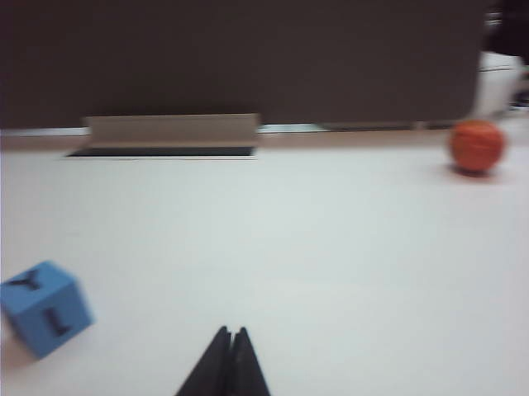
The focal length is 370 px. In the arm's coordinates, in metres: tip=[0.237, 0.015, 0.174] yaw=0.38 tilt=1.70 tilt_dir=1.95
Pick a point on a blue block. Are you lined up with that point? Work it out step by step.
Blue block: at (45, 308)
Where the gripper would land, going straight down: below the image
Offset right in the image: about -0.171 m
Offset up in the image: about 0.153 m
Image right, in the arm's axes = (cos(yaw), sin(yaw)) = (cos(0.38), sin(0.38)) = (0.929, 0.371)
Image up, in the arm's axes = (-sin(yaw), cos(yaw)) = (-0.371, 0.929)
Move = offset right * image right + offset up * image up = -0.171 * (0.929, 0.371) + 0.153 * (-0.371, 0.929) = (-0.216, 0.079) m
Goal = tip + move = (0.237, 0.015) + (-0.216, 0.079) = (0.021, 0.094) m
Distance to move = sqrt((-0.216)^2 + 0.079^2) = 0.230 m
Lined up (within 0.02 m)? 0.230 >= 0.02, so no
